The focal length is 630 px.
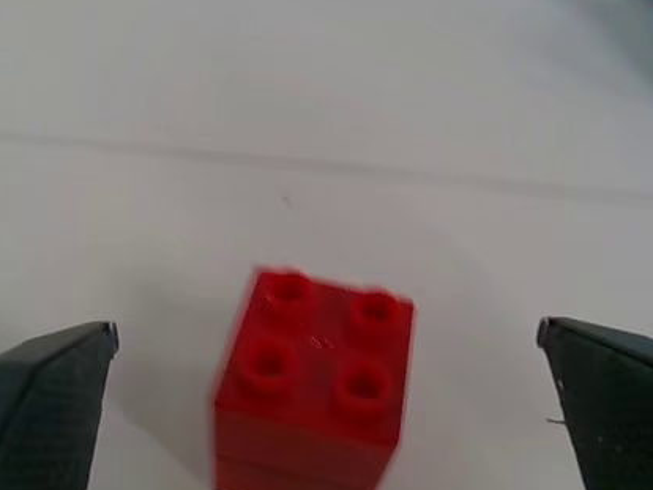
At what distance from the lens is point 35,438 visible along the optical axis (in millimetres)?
66

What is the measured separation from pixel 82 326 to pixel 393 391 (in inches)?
2.01

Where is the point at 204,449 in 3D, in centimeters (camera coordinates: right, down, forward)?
(-2.5, 4.2, 12.4)

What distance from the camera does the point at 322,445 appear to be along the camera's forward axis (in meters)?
0.099

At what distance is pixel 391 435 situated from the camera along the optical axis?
0.322 feet

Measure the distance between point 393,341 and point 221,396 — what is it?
32 millimetres

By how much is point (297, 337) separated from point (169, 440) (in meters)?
0.039

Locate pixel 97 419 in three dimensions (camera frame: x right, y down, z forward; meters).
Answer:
(-0.034, 0.026, 0.089)

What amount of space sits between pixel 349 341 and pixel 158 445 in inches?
1.83

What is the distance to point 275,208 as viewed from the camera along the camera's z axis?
0.591 ft

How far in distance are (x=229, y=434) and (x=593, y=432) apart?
56 millimetres

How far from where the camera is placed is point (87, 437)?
0.084m

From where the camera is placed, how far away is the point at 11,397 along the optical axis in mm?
65

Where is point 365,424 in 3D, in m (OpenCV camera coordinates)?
(0.006, 0.029, 0.099)

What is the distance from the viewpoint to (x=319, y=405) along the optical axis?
3.95 inches

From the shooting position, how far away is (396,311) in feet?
0.371

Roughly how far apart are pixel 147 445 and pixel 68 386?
1.93 inches

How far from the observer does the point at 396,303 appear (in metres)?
0.114
